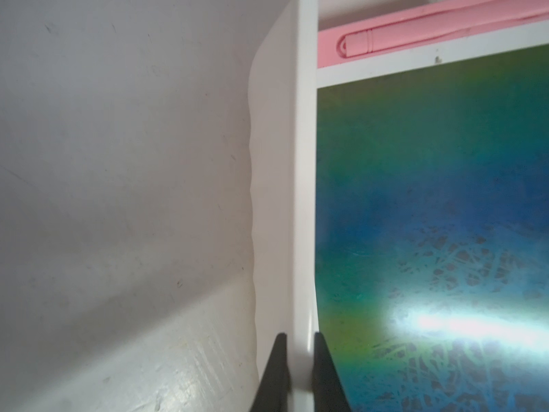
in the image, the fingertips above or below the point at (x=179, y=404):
above
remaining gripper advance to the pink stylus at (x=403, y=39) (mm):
66
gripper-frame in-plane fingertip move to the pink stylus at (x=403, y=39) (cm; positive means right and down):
[5.6, -10.8]
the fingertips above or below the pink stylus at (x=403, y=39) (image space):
below
